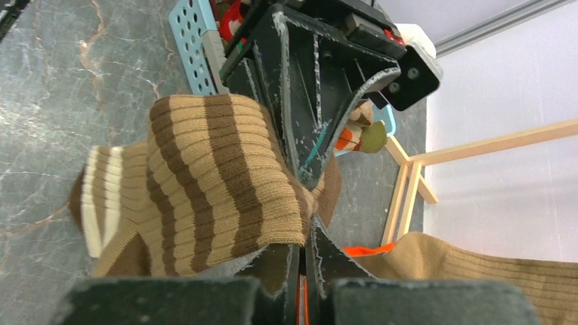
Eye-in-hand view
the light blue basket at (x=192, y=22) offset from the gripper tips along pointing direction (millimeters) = 240
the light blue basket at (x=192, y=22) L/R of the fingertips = left
